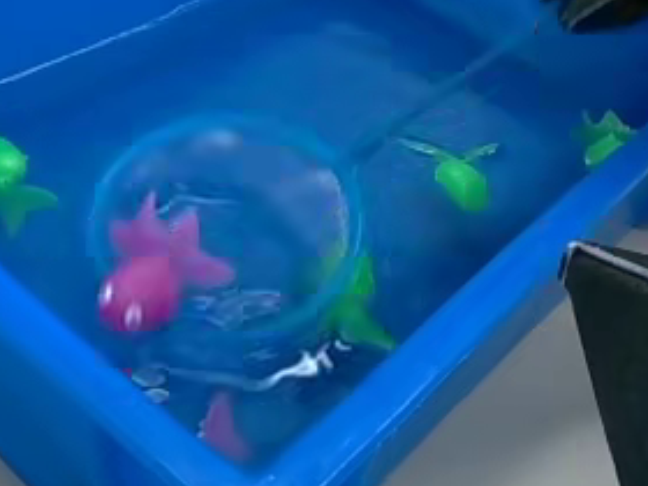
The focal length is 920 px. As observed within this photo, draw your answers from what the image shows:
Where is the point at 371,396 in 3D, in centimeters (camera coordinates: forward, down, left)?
(16.1, 2.7, -0.8)

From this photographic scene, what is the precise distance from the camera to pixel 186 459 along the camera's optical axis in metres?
0.143

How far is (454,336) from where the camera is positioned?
0.578 ft

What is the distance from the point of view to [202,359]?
22.7 cm

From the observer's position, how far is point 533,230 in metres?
0.202

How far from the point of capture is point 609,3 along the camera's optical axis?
0.251 metres

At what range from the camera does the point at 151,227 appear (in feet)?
0.801

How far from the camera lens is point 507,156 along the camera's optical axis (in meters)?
0.334

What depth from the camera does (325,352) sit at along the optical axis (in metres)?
0.237

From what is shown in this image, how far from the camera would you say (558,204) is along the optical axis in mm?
195

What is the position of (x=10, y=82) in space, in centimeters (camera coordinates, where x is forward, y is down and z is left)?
(27.7, -5.0, 9.8)

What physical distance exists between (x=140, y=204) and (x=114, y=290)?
0.117ft

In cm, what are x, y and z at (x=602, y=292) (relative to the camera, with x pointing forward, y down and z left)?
(9.4, 0.5, -2.8)

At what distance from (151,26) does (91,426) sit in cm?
20.0
